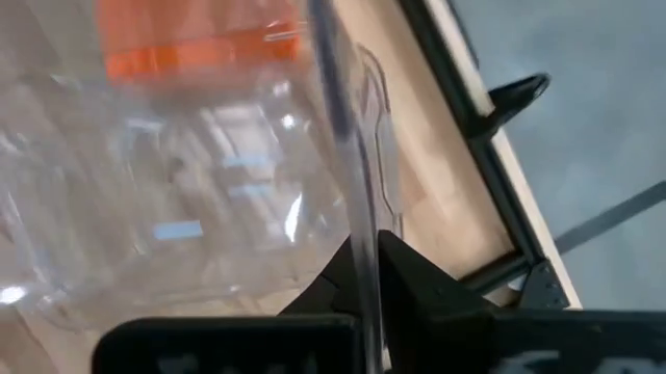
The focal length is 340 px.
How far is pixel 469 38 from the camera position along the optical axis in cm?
37.0

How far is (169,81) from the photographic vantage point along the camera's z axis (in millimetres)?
313

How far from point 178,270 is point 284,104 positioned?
0.633ft

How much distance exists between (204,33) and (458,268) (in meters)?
0.360

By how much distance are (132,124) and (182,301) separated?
17.8cm

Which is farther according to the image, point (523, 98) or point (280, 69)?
point (523, 98)

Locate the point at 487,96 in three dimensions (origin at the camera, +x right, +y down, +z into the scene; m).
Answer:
(0.162, -0.100, 0.371)

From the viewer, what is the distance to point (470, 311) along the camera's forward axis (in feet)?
0.192

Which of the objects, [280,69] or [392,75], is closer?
[280,69]

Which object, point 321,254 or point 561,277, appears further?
point 561,277

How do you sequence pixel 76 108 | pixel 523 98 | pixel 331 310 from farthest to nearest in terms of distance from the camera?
1. pixel 523 98
2. pixel 76 108
3. pixel 331 310

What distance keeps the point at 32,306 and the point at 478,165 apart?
47.7cm

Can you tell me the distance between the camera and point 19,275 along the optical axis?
32.0 cm

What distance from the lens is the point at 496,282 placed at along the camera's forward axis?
0.374m

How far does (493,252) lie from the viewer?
385 mm

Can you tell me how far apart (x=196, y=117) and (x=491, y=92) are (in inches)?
12.27

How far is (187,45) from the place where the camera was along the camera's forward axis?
31.4 cm

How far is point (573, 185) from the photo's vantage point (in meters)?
0.402

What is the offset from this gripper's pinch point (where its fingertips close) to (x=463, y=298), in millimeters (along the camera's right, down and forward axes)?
(13, 3, -45)

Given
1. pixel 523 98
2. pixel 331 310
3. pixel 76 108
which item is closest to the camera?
pixel 331 310

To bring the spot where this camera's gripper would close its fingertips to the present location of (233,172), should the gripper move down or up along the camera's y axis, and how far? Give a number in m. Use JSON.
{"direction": "up", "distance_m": 0.032}

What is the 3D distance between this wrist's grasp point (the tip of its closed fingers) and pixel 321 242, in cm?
23.2

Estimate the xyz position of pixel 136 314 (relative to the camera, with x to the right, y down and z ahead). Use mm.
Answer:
(-206, 129, 339)

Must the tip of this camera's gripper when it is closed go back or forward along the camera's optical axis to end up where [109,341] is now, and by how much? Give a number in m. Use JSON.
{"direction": "back", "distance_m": 0.074}

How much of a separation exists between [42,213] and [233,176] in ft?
0.603

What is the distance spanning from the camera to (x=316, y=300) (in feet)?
0.204

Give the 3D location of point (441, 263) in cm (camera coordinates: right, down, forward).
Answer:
(11.5, 8.7, 38.2)
